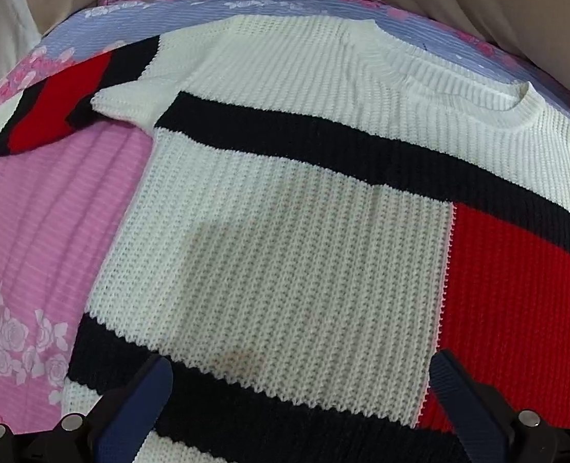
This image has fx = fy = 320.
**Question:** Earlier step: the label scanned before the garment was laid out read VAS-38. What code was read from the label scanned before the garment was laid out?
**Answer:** The scanned label read VAS-38.

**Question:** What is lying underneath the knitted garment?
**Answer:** A floral patterned cloth

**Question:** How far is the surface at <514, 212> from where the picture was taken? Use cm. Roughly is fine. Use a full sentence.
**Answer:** The estimated depth of the surface at <514, 212> from the camera is 22 centimeters.

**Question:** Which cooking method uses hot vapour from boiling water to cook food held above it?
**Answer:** Steaming

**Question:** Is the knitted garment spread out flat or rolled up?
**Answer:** Spread out flat

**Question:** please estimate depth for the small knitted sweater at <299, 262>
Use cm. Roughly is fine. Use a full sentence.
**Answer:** Looking through the camera, the small knitted sweater at <299, 262> is about 20 centimeters away.

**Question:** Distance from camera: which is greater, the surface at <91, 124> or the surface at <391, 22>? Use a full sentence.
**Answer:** Out of the surface at <91, 124> and the surface at <391, 22>, the one further from the camera is the surface at <391, 22>.

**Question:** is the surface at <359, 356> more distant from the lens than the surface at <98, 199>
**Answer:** no

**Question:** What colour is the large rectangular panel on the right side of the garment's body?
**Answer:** The large rectangular panel is red.

